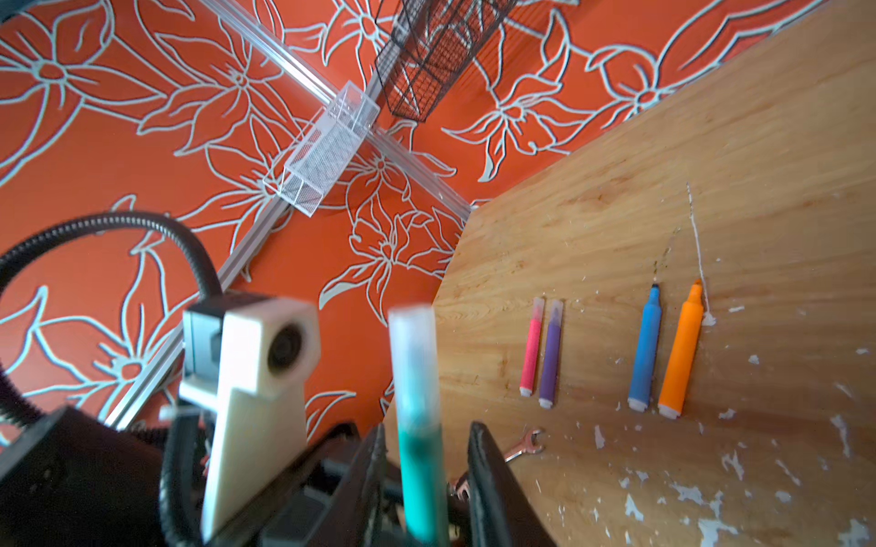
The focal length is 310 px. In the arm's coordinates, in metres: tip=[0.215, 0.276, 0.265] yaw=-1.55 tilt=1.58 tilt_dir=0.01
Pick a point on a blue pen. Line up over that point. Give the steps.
Blue pen: pixel (646, 350)
Spot straight below the gripper: (424, 439)
Offset right in the picture ≈ 0.037 m
Offset up in the picture ≈ 0.163 m
Picture right, in the arm's axes = (cos(yaw), sin(yaw)) = (cos(-1.55), sin(-1.55)) = (0.021, -1.000)
Picture up, in the arm's axes = (-sin(yaw), cos(yaw)) = (1.000, 0.021)
Move = offset right × picture right + offset up × picture up = 0.037 × (0.021, -1.000) + 0.163 × (1.000, 0.021) = (0.164, -0.034) m
New position = tip + move = (0.215, 0.276) + (0.164, -0.034) = (0.379, 0.242) m
Length of the move = √(0.164² + (-0.034)²) = 0.167 m
Lined up before the move (within 0.02 m)? 0.167 ≥ 0.02, so no
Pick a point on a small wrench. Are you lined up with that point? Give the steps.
Small wrench: pixel (524, 445)
Spot straight below the gripper: (424, 439)
Offset right in the picture ≈ -0.127 m, ignoring height (the point only appears right of the landing spot because of the viewpoint)
Offset up in the picture ≈ 0.168 m
Picture right, in the arm's axes = (cos(yaw), sin(yaw)) = (cos(-1.55), sin(-1.55)) = (0.021, -1.000)
Picture up, in the arm's axes = (-sin(yaw), cos(yaw)) = (1.000, 0.021)
Move = offset right × picture right + offset up × picture up = -0.127 × (0.021, -1.000) + 0.168 × (1.000, 0.021) = (0.165, 0.131) m
New position = tip + move = (0.215, 0.276) + (0.165, 0.131) = (0.380, 0.407) m
Length of the move = √(0.165² + 0.131²) = 0.211 m
Lined up (within 0.02 m)? 0.211 ≥ 0.02, so no
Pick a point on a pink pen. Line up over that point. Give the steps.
Pink pen: pixel (530, 350)
Spot straight below the gripper: (424, 439)
Offset right in the picture ≈ -0.068 m, ignoring height (the point only appears right of the landing spot because of the viewpoint)
Offset up in the picture ≈ 0.257 m
Picture right, in the arm's axes = (cos(yaw), sin(yaw)) = (cos(-1.55), sin(-1.55)) = (0.021, -1.000)
Picture up, in the arm's axes = (-sin(yaw), cos(yaw)) = (1.000, 0.021)
Move = offset right × picture right + offset up × picture up = -0.068 × (0.021, -1.000) + 0.257 × (1.000, 0.021) = (0.256, 0.073) m
New position = tip + move = (0.215, 0.276) + (0.256, 0.073) = (0.471, 0.349) m
Length of the move = √(0.256² + 0.073²) = 0.266 m
Lined up before the move (within 0.02 m)? 0.266 ≥ 0.02, so no
